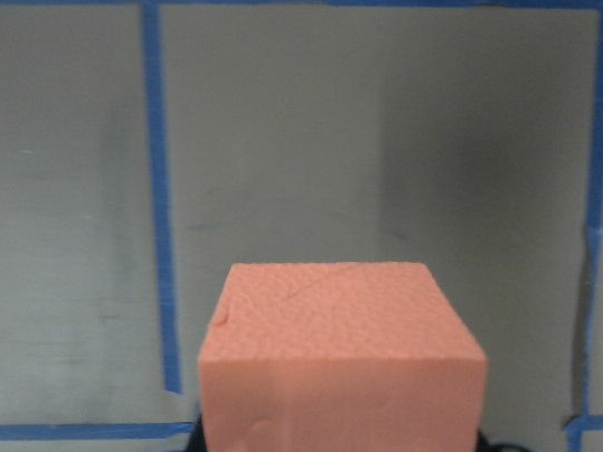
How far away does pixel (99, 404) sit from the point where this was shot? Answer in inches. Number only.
11.6
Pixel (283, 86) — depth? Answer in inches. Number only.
10.6
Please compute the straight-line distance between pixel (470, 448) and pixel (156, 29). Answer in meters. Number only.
0.236
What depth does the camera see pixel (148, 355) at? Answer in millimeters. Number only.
291
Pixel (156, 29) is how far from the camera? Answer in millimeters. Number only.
260
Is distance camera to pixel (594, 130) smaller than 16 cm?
Nope.
